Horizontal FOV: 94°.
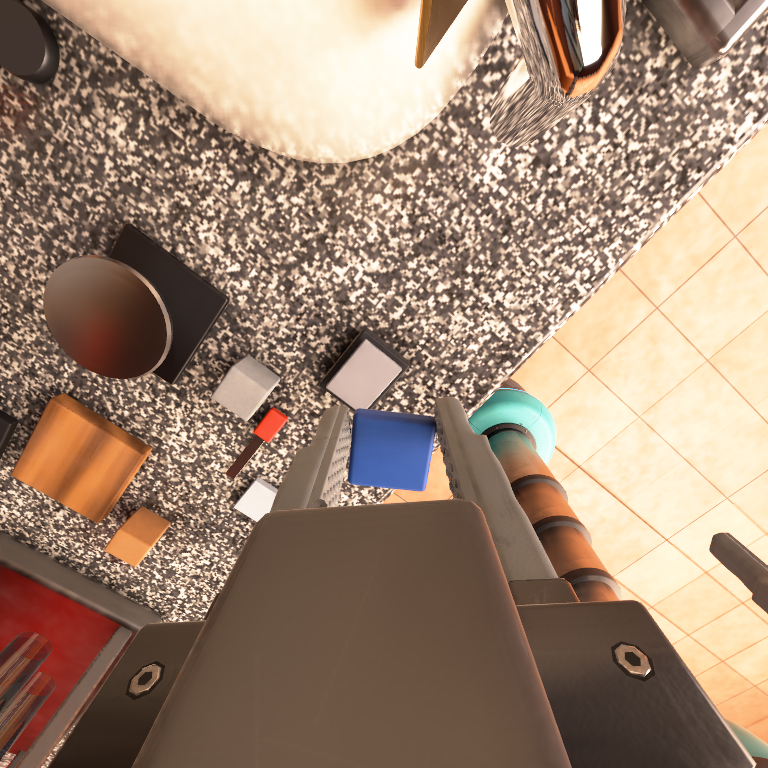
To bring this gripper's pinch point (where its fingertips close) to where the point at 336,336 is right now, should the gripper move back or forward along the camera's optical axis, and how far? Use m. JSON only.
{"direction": "forward", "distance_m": 0.264}

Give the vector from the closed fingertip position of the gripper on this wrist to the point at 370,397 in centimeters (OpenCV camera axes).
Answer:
(-2.0, 0.0, 25.9)

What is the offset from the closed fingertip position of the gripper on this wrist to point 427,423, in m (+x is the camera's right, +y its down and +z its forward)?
(0.015, 0.002, -0.009)

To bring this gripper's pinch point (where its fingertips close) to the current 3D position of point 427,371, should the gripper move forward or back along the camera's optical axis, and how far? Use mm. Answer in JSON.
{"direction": "forward", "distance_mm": 277}

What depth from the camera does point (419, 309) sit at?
0.418m

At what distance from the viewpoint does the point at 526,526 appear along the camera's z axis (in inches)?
3.33

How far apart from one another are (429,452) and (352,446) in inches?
1.39

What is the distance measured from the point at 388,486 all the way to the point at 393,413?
0.036m

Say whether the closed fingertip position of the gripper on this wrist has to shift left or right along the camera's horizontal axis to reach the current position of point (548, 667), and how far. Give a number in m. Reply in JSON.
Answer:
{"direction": "right", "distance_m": 0.018}

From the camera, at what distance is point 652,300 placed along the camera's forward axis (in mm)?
1333

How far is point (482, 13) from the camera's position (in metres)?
0.193

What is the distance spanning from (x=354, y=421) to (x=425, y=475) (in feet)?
0.140

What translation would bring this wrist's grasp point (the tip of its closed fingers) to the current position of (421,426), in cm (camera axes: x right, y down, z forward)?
(1.3, 0.3, -0.9)

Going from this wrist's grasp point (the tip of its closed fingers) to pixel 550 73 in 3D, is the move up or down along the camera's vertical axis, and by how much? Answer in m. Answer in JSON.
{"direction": "up", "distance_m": 0.190}

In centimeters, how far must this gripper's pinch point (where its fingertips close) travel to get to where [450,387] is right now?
29.5

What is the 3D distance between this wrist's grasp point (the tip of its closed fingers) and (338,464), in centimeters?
4.4

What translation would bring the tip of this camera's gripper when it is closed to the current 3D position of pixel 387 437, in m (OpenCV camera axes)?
(-0.003, 0.008, -0.007)

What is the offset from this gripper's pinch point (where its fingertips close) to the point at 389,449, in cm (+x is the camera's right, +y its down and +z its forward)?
(-0.2, 1.4, -0.4)

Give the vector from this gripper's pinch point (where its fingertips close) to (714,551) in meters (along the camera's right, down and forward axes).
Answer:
(0.229, 0.102, 0.084)

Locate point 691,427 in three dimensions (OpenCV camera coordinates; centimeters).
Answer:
(129.8, 18.4, 150.9)
